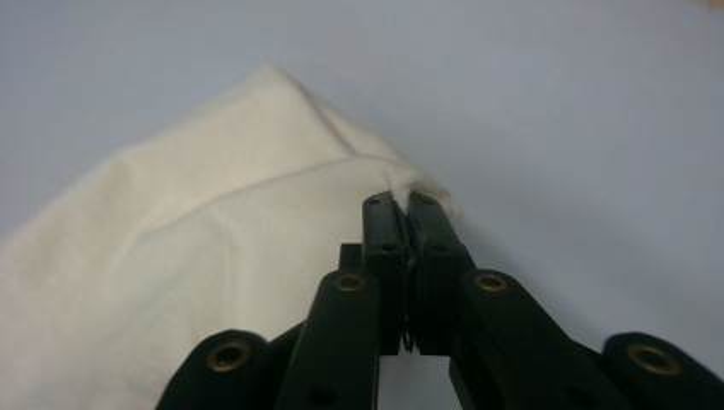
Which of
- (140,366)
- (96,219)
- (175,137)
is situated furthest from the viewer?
(175,137)

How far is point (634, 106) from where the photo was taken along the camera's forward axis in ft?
0.588

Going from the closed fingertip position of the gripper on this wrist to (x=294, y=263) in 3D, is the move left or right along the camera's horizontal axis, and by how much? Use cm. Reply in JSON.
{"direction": "left", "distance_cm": 3.4}

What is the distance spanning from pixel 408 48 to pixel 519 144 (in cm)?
8.0

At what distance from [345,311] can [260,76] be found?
16.6cm

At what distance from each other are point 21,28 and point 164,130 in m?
0.141

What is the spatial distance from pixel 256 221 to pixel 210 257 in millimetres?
22

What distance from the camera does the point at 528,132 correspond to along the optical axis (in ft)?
0.577

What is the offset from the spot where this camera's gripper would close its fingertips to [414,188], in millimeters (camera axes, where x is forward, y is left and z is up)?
(22, -10, 12)

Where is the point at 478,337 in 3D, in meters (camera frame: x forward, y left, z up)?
(0.064, -0.020, -0.023)

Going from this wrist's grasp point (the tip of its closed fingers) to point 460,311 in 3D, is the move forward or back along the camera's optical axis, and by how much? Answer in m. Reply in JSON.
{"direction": "back", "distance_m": 0.041}

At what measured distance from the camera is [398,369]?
134 millimetres

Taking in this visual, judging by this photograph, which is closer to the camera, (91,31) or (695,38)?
(695,38)

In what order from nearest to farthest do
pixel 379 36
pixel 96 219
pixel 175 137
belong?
pixel 96 219, pixel 175 137, pixel 379 36

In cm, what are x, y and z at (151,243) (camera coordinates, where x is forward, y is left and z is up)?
(14.9, 8.5, -1.6)

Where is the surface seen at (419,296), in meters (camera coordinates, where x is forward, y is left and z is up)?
(0.081, -0.013, -0.020)

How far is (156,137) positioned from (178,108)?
0.070 feet

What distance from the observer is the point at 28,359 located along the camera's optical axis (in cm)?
14.2

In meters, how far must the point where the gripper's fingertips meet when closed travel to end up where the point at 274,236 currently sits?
0.053

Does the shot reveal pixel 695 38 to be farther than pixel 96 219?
Yes

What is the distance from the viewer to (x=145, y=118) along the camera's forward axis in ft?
0.629

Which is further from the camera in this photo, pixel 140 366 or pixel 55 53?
pixel 55 53

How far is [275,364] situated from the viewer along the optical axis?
62 millimetres

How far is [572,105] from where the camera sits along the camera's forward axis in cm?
18.1

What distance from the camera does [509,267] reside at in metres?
0.149

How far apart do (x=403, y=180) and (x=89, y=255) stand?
0.418 feet

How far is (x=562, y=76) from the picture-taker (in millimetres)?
190
